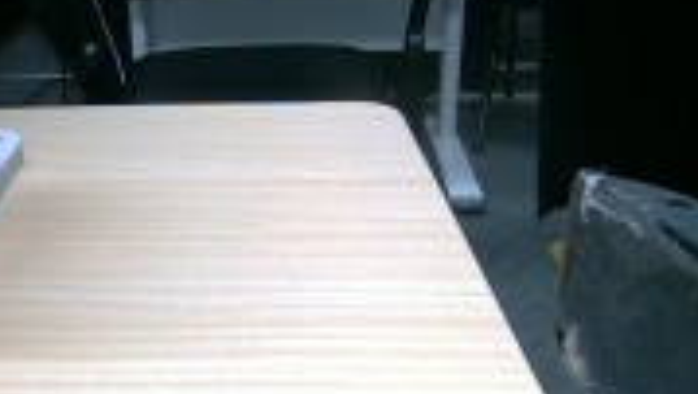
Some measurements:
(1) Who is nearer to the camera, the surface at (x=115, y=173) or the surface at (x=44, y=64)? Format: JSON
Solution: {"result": "surface at (x=115, y=173)"}
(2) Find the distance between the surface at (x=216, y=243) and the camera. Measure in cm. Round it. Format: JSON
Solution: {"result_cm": 36}
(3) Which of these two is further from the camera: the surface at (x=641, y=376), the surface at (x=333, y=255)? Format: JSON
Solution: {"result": "surface at (x=333, y=255)"}
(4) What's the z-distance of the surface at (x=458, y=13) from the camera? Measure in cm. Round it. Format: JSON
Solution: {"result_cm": 203}
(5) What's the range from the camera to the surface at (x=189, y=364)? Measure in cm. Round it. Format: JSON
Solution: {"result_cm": 28}
